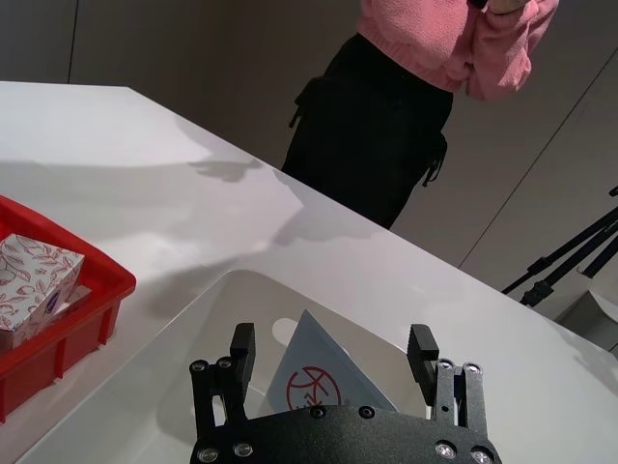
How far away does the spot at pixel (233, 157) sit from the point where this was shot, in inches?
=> 35.6 in
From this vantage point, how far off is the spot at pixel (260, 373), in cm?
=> 37.2 cm
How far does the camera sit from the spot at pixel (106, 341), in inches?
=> 14.0 in
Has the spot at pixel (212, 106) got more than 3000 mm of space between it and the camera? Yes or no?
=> no
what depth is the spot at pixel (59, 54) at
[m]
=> 1.474 m
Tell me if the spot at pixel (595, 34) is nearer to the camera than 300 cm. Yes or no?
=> yes
